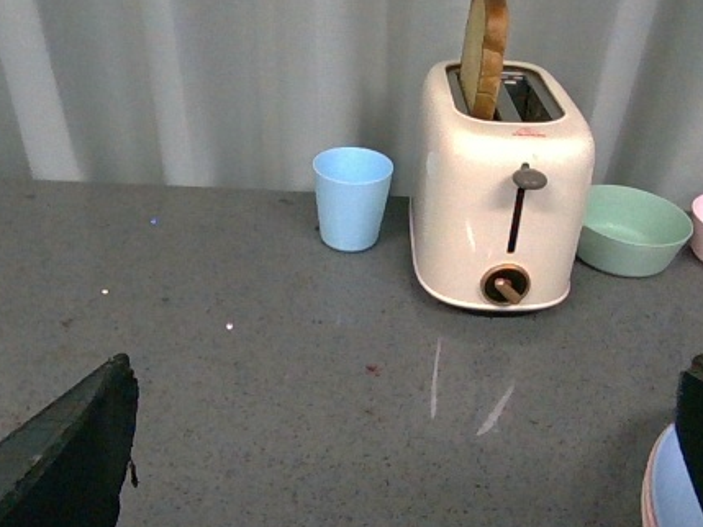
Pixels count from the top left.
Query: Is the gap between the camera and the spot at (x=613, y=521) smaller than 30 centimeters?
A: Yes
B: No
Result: B
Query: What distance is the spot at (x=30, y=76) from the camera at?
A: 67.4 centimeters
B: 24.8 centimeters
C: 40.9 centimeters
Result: A
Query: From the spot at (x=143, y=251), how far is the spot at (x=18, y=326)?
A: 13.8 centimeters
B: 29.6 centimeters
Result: A
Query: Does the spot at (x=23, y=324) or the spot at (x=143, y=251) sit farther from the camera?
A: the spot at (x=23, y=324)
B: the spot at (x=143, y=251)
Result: B
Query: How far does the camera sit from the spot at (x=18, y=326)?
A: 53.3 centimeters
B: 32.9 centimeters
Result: A
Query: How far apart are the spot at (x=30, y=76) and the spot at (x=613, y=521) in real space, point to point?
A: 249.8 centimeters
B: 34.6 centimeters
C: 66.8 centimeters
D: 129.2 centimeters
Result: C
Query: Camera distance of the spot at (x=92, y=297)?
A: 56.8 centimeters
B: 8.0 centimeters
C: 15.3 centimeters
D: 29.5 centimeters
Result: A
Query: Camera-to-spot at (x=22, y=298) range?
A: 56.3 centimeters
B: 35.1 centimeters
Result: A
